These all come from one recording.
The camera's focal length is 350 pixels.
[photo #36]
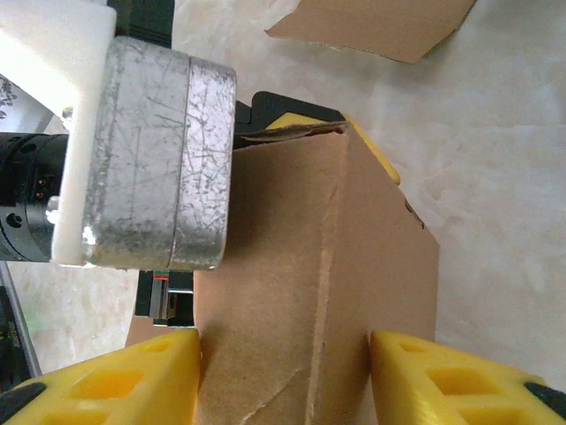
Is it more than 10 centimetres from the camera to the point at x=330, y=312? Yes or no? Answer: no
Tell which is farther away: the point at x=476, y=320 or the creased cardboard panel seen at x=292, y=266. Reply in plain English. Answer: The point at x=476, y=320, by depth.
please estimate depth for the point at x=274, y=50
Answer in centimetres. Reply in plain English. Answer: I'd estimate 31.8 centimetres.
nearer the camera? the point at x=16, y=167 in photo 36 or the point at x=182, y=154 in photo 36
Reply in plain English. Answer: Closer: the point at x=182, y=154 in photo 36
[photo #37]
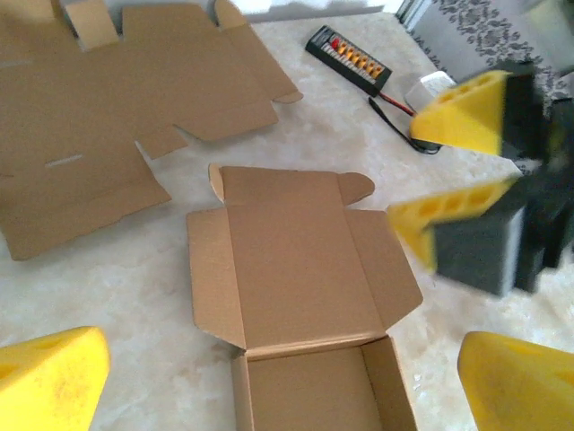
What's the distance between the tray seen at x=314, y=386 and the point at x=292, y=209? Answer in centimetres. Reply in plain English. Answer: I get 18.4 centimetres.
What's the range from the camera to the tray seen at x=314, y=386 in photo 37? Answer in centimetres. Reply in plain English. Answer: Approximately 34.9 centimetres.
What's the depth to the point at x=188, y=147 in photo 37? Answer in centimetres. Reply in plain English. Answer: Close to 43.0 centimetres.
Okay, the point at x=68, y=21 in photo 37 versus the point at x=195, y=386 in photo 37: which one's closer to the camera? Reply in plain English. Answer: The point at x=195, y=386 in photo 37, I think.
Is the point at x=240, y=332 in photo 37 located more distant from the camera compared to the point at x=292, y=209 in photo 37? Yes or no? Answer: no
